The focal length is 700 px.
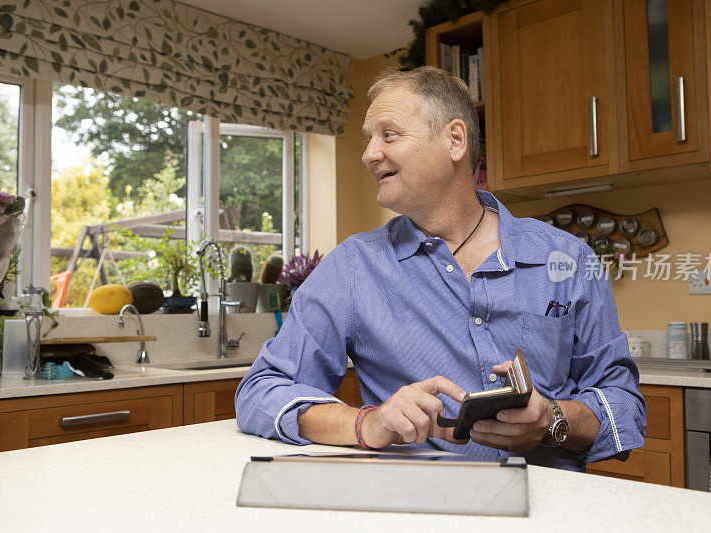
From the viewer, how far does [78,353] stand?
2.60 metres

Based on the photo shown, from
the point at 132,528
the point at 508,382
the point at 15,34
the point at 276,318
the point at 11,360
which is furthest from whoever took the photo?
the point at 276,318

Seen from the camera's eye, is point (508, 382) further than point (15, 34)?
No

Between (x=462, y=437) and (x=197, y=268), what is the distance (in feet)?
9.34

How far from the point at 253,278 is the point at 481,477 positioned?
134 inches

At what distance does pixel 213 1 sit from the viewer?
3.51 meters

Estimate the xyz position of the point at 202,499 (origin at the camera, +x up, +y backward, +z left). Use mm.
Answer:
(-234, -706, 154)

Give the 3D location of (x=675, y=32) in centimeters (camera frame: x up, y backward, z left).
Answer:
(90, -267, -123)

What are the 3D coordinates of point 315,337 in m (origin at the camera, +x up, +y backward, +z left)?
(-0.12, -1.19, 0.07)

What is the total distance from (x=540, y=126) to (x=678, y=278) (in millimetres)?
889

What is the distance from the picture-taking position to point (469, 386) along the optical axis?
3.82ft

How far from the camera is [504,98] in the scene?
10.5 feet

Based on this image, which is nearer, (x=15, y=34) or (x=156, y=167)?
(x=15, y=34)

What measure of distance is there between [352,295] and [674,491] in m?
0.63

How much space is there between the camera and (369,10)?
364 cm

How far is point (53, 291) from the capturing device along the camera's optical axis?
10.7 ft

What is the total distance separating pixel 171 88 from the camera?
346 cm

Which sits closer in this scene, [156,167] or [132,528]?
[132,528]

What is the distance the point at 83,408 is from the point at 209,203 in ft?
5.78

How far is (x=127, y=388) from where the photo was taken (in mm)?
2343

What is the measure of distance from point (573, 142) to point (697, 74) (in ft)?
1.76

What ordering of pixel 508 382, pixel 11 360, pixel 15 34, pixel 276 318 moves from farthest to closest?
pixel 276 318, pixel 15 34, pixel 11 360, pixel 508 382

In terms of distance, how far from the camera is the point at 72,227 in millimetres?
3335
